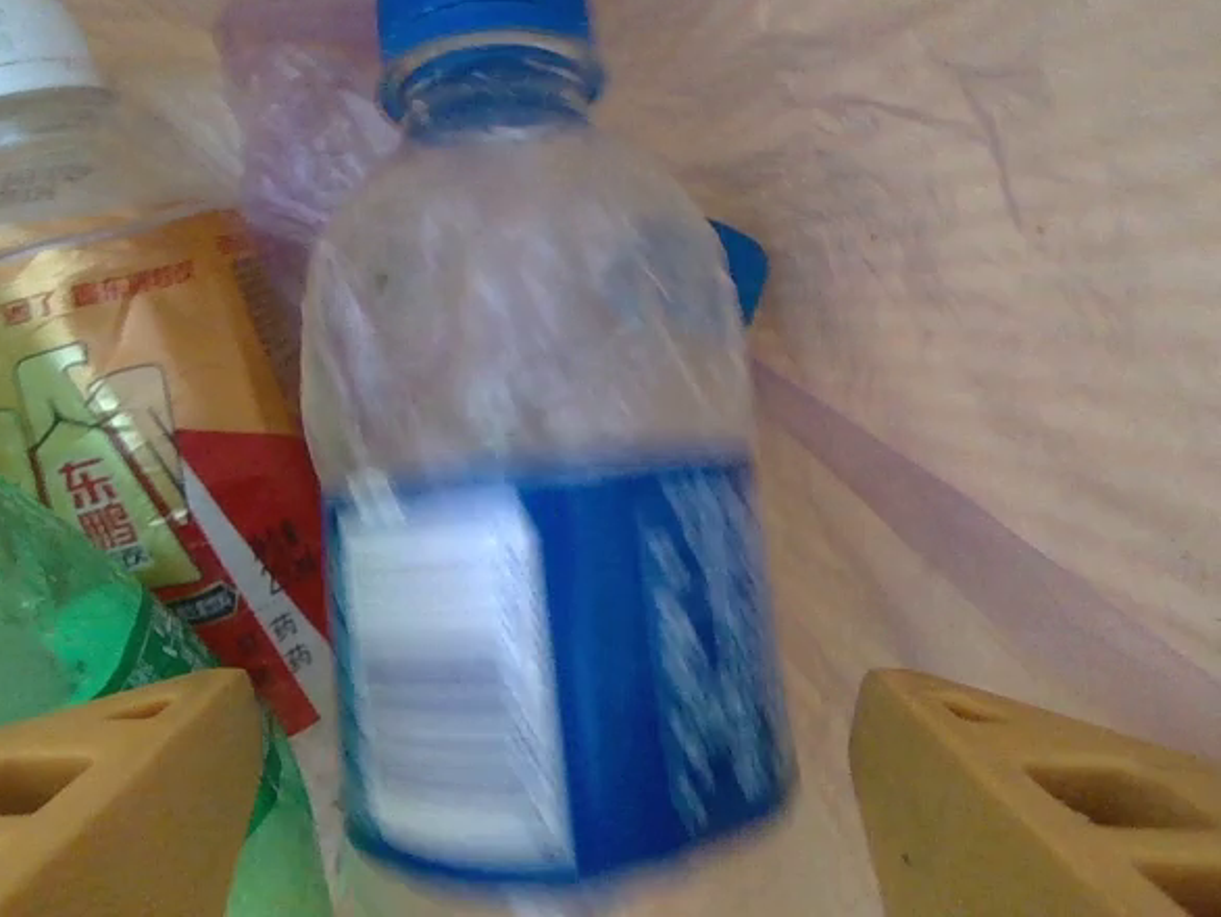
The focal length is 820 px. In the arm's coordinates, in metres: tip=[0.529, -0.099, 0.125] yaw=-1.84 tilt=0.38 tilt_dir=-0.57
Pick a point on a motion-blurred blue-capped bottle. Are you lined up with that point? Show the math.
Motion-blurred blue-capped bottle: pixel (534, 542)
Spot straight below the gripper: (555, 707)
Offset right in the image ≈ -0.003 m
Offset up in the image ≈ 0.022 m
Image right, in the arm's axes = (cos(yaw), sin(yaw)) = (cos(-1.84), sin(-1.84)) = (-0.266, -0.964)
Image up, in the arm's axes = (-sin(yaw), cos(yaw)) = (0.964, -0.266)
Move = offset right * image right + offset up * image up = -0.003 * (-0.266, -0.964) + 0.022 * (0.964, -0.266) = (0.022, -0.003) m
Goal = tip + move = (0.529, -0.099) + (0.022, -0.003) = (0.551, -0.102) m
Distance to move = sqrt(0.022^2 + (-0.003)^2) = 0.022 m
Lined up (within 0.02 m)? 0.022 >= 0.02, so no
